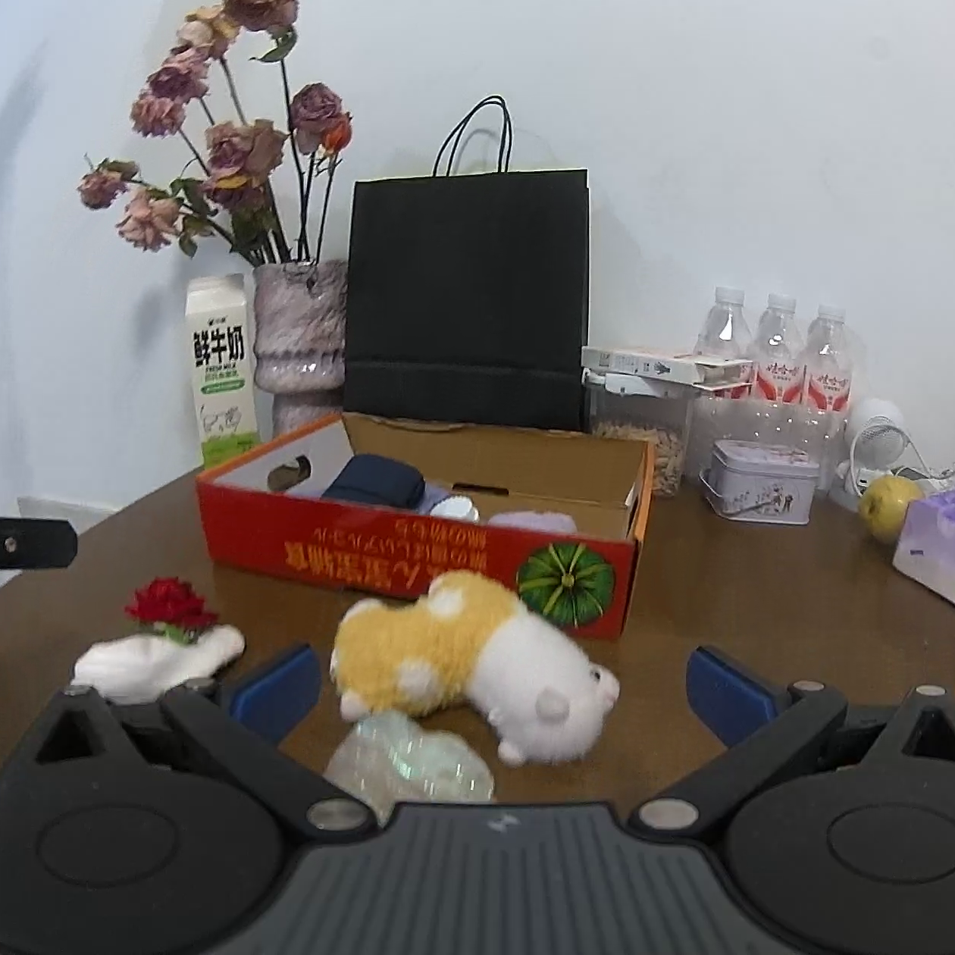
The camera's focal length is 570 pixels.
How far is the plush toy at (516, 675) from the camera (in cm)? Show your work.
True size ≈ 13.5 cm
Opposite edges: (339, 627), (614, 702)
Apparent size = √((614 − 339)² + (702 − 627)²) = 285 px
Distance from the camera = focal length × true size / apparent size = 570 × 13.5 / 285 = 27.0 cm
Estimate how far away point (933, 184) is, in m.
0.444
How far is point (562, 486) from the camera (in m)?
0.545
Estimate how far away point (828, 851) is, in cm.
4.5
